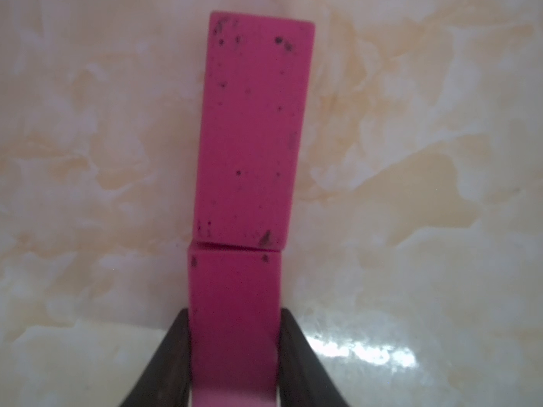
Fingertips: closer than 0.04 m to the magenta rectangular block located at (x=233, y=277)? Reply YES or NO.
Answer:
YES
